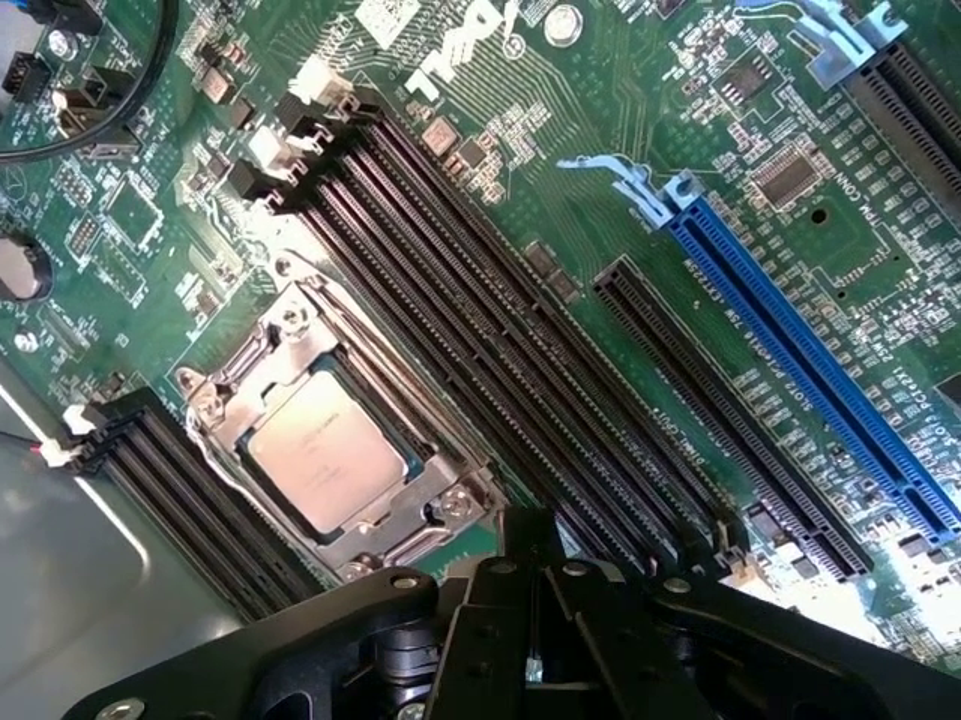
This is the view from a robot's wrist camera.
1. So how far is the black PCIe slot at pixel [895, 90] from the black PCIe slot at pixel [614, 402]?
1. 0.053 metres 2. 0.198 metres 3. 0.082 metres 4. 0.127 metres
3. 0.082 metres
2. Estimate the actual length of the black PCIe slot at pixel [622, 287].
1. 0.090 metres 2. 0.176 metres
1. 0.090 metres
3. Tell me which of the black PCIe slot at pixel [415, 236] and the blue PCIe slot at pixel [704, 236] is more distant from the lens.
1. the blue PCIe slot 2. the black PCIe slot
2. the black PCIe slot
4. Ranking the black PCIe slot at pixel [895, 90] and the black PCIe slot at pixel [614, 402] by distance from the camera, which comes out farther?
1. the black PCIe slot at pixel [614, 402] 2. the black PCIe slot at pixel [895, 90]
1. the black PCIe slot at pixel [614, 402]
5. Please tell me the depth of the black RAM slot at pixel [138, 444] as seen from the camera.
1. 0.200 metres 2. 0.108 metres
1. 0.200 metres
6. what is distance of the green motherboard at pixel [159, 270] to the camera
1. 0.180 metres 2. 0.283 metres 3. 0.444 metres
1. 0.180 metres
